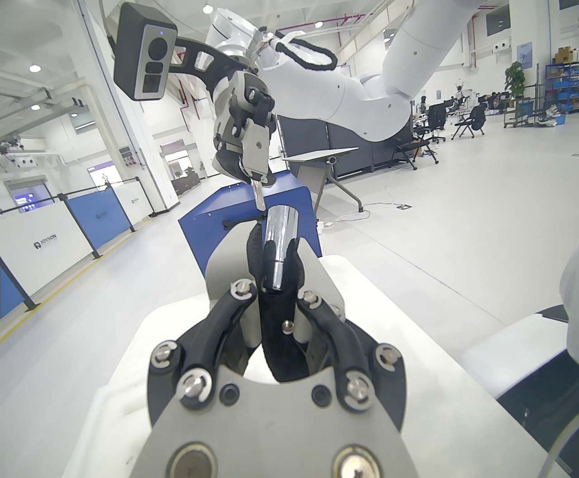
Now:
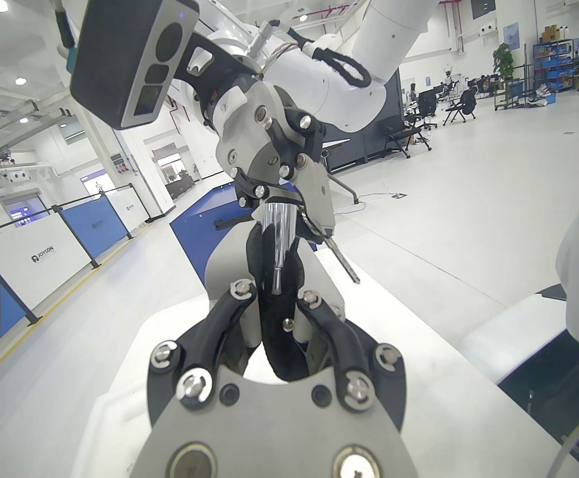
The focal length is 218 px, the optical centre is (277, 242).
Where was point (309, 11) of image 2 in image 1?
[324, 18]
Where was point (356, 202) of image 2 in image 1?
[361, 210]
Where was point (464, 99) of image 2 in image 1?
[474, 114]
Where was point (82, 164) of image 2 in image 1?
[90, 154]
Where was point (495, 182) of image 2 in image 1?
[501, 199]
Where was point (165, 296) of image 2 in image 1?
[164, 291]
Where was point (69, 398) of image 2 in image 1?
[62, 386]
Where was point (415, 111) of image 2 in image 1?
[424, 124]
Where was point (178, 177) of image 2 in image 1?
[184, 174]
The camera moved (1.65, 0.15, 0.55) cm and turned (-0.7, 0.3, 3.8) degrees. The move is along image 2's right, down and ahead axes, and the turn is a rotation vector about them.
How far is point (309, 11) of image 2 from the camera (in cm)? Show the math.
Same point in image 1: (324, 18)
Lens distortion: too large to triangulate
Depth by eye ≈ 521.1 cm
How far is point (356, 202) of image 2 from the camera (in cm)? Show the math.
Same point in image 1: (361, 210)
Lens distortion: small
Corrected for the turn = (361, 210) rotated by (0.7, -0.3, -3.8) degrees = (357, 202)
Shift in x = 357 − 356 = 1 px, too small to triangulate
Depth by eye ≈ 255.2 cm
